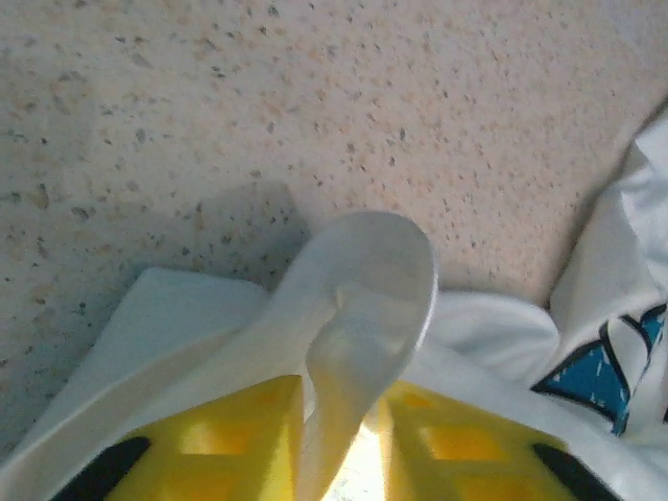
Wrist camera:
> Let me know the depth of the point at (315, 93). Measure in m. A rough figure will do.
approx. 0.14 m
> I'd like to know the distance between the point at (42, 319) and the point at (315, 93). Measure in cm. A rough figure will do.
approx. 11 cm
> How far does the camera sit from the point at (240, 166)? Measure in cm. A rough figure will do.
approx. 13 cm
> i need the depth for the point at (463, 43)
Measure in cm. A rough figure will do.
approx. 17 cm
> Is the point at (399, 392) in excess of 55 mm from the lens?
yep
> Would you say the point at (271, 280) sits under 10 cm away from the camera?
nope
